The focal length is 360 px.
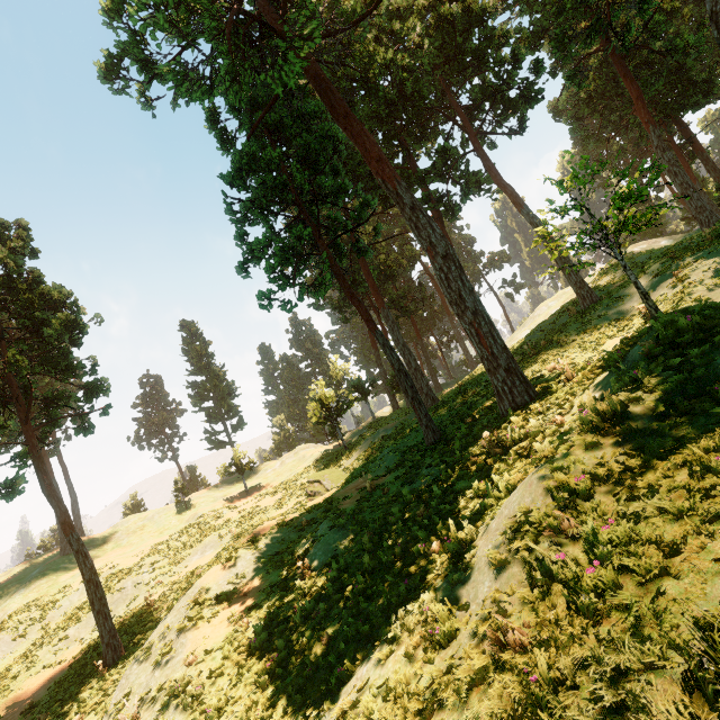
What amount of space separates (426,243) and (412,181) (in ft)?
59.1

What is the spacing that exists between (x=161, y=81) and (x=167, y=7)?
11.6 metres

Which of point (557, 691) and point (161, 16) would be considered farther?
point (161, 16)

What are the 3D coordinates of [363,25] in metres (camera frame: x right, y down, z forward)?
(0.21, -17.90, 19.25)

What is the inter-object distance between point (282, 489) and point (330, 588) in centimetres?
2505

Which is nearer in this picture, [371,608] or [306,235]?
[371,608]

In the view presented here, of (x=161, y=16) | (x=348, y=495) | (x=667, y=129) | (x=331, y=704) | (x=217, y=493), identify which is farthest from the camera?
(x=217, y=493)

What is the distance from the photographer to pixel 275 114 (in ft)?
64.6

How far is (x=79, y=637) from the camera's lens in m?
21.2

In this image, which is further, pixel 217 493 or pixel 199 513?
pixel 217 493

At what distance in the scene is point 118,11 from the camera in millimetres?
17328

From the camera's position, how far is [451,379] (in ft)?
185

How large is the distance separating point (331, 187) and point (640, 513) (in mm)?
20376

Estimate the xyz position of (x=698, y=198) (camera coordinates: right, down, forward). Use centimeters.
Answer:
(2547, -1216, 2712)

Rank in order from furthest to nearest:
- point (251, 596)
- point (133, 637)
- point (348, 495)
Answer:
point (133, 637) > point (348, 495) > point (251, 596)

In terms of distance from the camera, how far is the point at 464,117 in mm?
25516

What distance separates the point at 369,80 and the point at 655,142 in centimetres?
2351

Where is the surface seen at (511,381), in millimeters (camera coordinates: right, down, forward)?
(5540, 803, 13180)

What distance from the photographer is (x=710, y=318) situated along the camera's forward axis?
687 cm

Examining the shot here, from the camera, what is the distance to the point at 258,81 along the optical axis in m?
14.2

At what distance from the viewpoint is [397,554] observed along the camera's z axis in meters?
9.32

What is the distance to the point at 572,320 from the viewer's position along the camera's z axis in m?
20.2

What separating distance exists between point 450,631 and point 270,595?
360 inches
